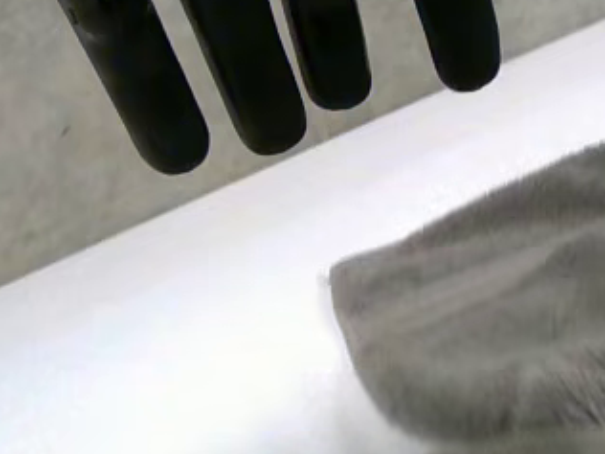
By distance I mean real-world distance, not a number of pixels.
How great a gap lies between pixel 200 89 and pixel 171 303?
0.24 meters

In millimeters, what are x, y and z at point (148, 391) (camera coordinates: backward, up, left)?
(-438, -92, 84)

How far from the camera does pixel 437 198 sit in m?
0.53

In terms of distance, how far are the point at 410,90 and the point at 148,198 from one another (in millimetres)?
270

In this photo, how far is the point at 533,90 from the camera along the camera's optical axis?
2.149 ft

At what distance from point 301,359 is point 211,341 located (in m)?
0.08

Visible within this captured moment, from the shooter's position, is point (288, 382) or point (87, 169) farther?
point (87, 169)

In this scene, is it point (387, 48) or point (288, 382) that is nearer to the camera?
point (288, 382)

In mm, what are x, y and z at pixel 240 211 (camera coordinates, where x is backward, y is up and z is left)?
(-650, 13, 50)

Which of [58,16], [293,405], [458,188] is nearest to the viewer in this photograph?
[293,405]

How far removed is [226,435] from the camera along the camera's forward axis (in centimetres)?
37.2

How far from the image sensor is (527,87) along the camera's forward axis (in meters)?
0.67

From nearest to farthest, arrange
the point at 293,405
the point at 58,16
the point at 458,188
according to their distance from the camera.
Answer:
the point at 293,405
the point at 458,188
the point at 58,16

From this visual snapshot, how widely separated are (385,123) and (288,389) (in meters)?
0.39

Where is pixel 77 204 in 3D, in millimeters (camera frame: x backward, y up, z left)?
(-696, 20, 193)

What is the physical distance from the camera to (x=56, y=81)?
2.180 feet

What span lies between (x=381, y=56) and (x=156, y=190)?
24.7 centimetres

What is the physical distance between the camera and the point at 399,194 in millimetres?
559

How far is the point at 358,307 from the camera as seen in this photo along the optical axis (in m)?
0.43

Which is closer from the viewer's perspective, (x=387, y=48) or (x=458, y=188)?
(x=458, y=188)

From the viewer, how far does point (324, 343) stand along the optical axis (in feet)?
1.36

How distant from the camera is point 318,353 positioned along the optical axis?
16.05 inches

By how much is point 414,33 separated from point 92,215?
13.55 inches
